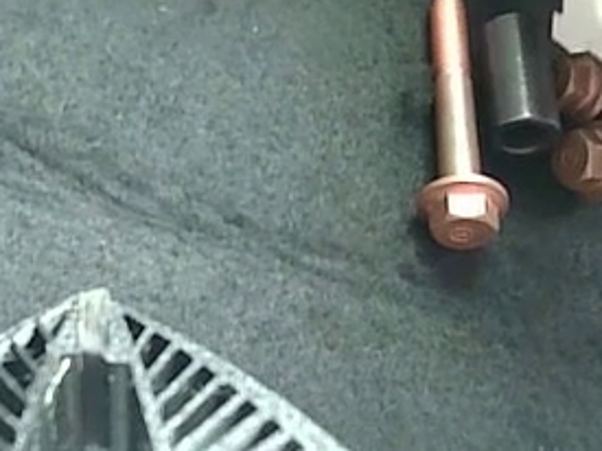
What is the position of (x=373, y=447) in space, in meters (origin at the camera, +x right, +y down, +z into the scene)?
(0.014, 0.045, 0.206)

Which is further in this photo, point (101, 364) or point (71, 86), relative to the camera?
point (71, 86)

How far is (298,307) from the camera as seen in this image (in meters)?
0.214

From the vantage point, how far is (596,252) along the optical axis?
0.837 feet

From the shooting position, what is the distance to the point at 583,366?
0.780 ft

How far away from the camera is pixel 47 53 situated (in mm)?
217

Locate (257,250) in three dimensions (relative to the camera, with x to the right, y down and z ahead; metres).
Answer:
(-0.009, 0.005, 0.216)

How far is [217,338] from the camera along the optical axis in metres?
0.203

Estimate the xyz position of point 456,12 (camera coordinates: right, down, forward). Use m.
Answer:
(0.040, -0.056, 0.263)

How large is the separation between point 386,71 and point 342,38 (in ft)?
0.046

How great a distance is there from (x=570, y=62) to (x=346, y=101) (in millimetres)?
57

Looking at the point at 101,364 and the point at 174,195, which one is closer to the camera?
the point at 101,364

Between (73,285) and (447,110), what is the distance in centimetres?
10.3

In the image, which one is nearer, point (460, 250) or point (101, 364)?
point (101, 364)

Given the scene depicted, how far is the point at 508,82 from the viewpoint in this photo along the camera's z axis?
0.251 metres

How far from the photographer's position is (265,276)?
0.702ft

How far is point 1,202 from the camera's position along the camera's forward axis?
0.197 metres

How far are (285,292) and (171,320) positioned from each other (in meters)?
0.027

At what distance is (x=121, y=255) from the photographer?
203mm

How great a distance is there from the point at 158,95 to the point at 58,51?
2.5 cm
